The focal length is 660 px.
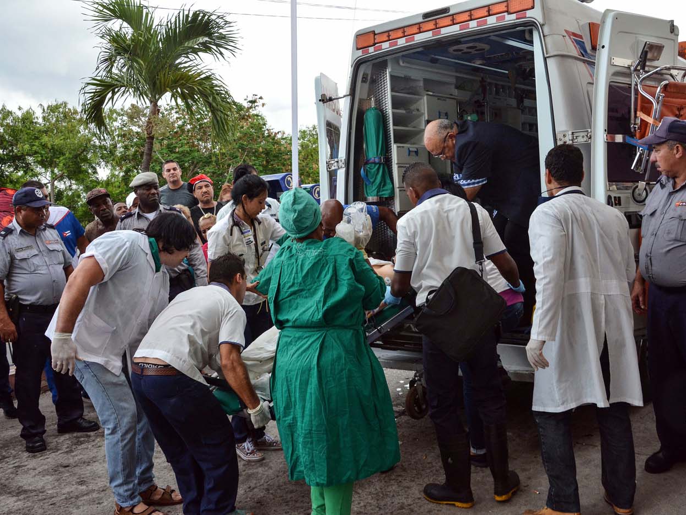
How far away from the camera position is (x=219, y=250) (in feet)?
13.9

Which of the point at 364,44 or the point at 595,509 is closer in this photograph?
the point at 595,509

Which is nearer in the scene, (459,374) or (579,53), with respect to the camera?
(459,374)

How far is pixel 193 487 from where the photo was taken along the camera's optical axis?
320 centimetres

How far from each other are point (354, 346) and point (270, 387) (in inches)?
17.9

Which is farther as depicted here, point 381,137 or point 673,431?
point 381,137

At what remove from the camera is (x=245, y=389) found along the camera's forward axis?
116 inches

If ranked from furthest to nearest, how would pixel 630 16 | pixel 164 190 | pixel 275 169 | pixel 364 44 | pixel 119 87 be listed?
pixel 275 169 > pixel 119 87 > pixel 164 190 > pixel 364 44 > pixel 630 16

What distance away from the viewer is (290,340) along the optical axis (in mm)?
2860

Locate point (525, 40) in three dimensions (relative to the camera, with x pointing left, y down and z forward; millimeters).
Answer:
(-1478, -1757, 5329)

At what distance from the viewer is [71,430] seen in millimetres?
5043

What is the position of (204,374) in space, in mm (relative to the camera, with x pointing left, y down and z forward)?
(693, 584, 3324)

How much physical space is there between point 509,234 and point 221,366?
103 inches

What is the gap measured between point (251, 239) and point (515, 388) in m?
2.54

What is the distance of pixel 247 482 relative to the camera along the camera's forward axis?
3821 millimetres

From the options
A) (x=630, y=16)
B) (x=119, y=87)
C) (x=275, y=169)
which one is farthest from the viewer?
(x=275, y=169)

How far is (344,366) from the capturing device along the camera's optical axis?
2766 millimetres

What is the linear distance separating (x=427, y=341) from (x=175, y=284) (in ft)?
6.68

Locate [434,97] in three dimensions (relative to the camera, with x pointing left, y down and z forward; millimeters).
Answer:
(-824, -1443, 5951)

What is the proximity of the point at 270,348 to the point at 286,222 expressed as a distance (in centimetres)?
96

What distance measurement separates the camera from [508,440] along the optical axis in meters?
4.17

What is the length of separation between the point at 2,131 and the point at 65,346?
832 inches

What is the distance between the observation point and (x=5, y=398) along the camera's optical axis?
217 inches
